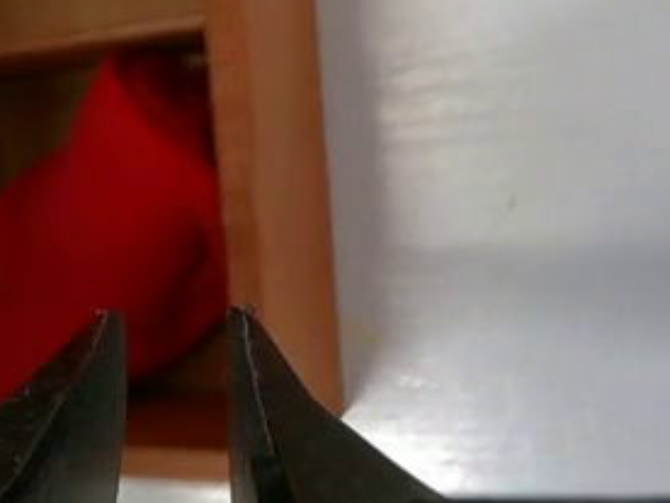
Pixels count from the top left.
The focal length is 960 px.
Relative to the camera, the surface at <406, 239> sits at a depth of 8.5 inches.
The distance between the lens and the surface at <202, 246> is 7.4 inches.
From the viewpoint of this photo, the surface at <345, 285> is 8.7 inches away.
Out of the surface at <260, 297> and the surface at <549, 251>, the one further from the camera is the surface at <549, 251>.
Of the surface at <309, 397> and the surface at <379, 125>, the more remote from the camera is the surface at <379, 125>.
The surface at <406, 239> lies at a distance from the surface at <379, 125> of about 1.0 inches.
distance from the surface at <345, 285> to the surface at <260, 297> is roughly 1.9 inches
